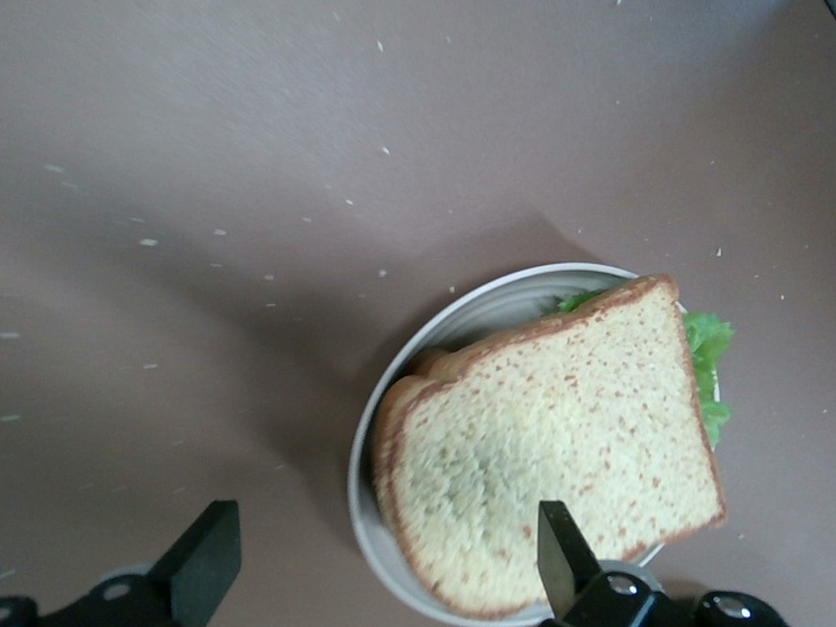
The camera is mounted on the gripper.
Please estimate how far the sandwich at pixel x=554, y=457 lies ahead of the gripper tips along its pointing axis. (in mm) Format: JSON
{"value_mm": 40}
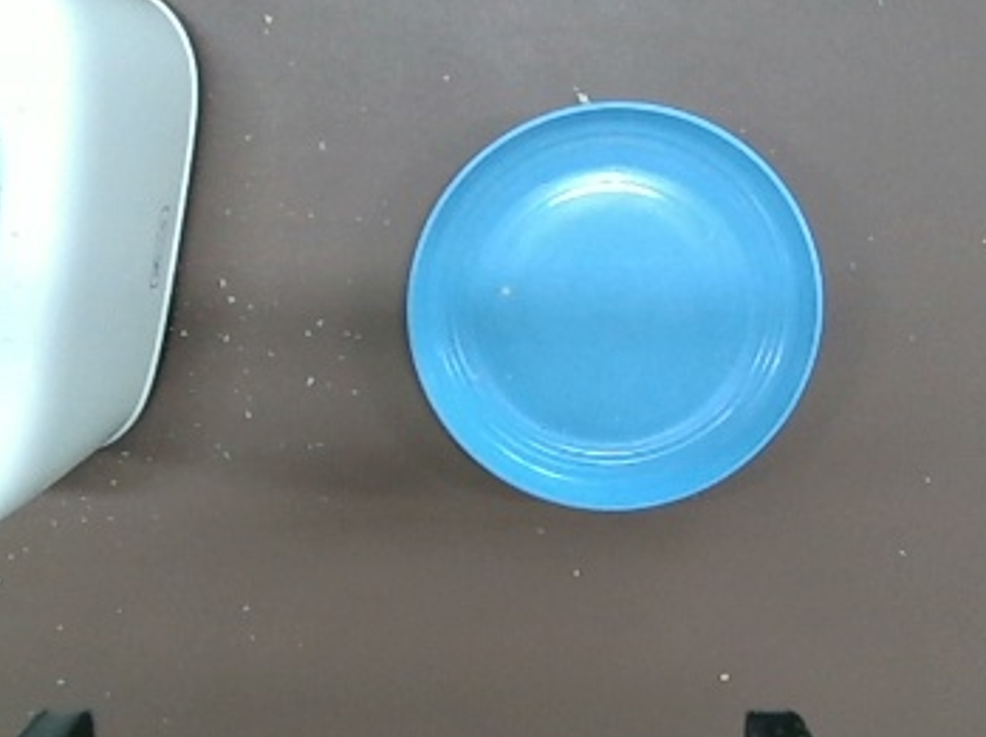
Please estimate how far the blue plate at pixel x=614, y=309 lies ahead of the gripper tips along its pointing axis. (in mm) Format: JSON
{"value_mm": 380}
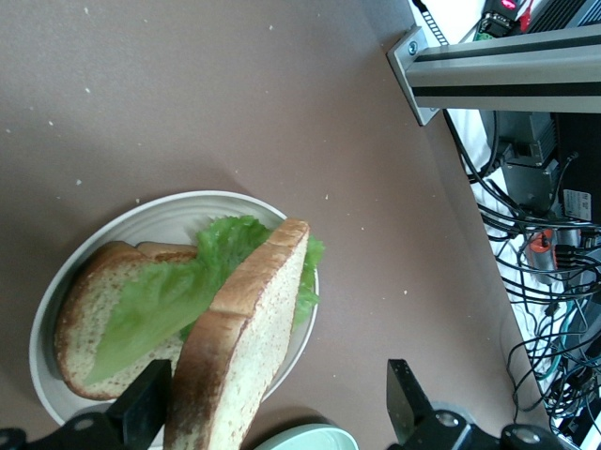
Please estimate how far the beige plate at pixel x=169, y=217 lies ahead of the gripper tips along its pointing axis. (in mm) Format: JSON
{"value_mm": 72}
